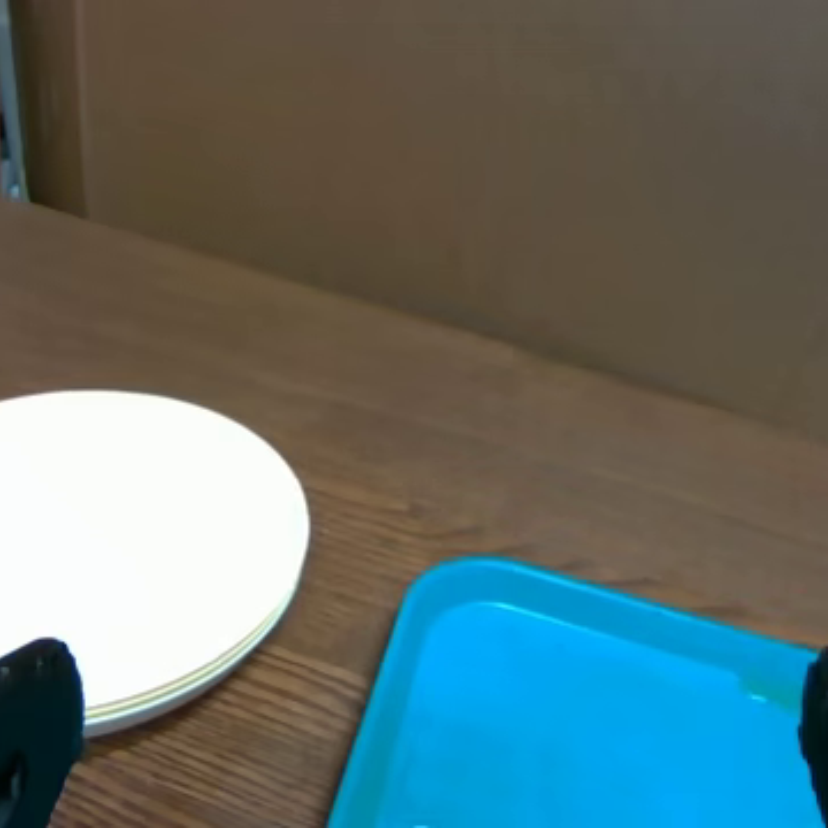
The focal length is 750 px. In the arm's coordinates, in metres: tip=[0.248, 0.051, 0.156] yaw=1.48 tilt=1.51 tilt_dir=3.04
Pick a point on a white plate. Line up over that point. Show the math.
White plate: at (74, 516)
Where the gripper would land: below the picture
Offset right in the picture ~ -0.129 m
Offset up in the picture ~ 0.198 m
Picture right, in the arm's axes = (cos(yaw), sin(yaw)) = (cos(1.48), sin(1.48)) = (0.091, 0.996)
Picture up, in the arm's axes = (-sin(yaw), cos(yaw)) = (-0.996, 0.091)
Move = offset right * picture right + offset up * picture up = -0.129 * (0.091, 0.996) + 0.198 * (-0.996, 0.091) = (-0.209, -0.110) m
Target = tip + move = (0.248, 0.051) + (-0.209, -0.110) = (0.039, -0.059) m
Distance to move = sqrt((-0.209)**2 + (-0.110)**2) = 0.236 m
Lined up already (within 0.02 m)? 0.236 >= 0.02, so no
